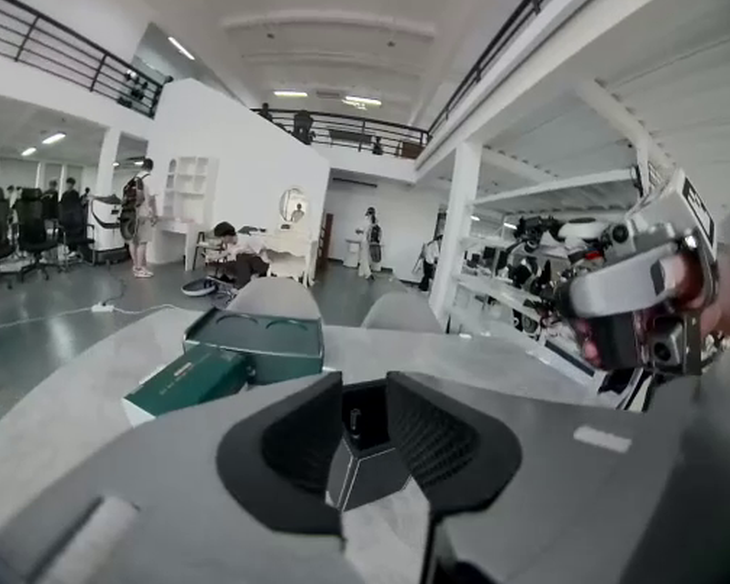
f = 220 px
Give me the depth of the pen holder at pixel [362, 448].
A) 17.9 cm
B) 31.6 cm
A

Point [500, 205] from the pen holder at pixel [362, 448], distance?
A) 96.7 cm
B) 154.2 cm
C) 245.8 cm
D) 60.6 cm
C

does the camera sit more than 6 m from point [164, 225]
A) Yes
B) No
B

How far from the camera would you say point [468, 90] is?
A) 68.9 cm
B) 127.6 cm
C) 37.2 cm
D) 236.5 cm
D

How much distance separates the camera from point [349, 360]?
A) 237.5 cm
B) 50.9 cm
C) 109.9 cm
B

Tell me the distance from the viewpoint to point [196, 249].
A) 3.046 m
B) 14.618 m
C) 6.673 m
A

